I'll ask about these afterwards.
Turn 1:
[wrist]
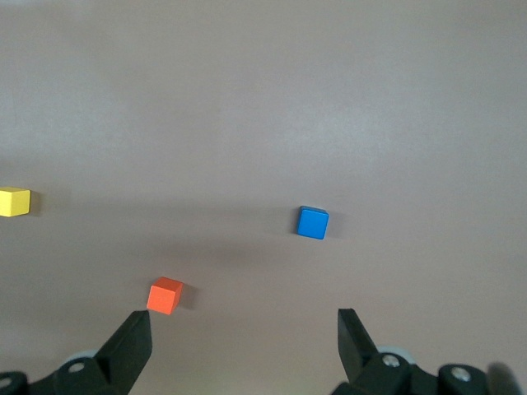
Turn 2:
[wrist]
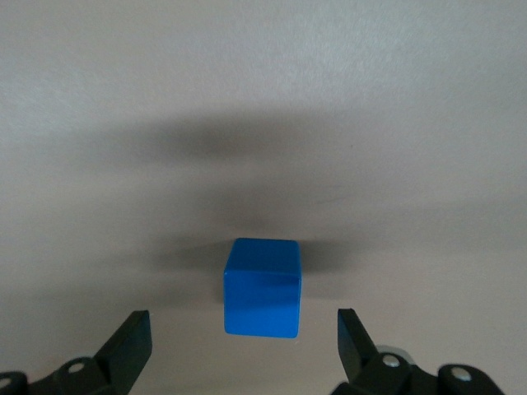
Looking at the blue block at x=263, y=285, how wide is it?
51 mm
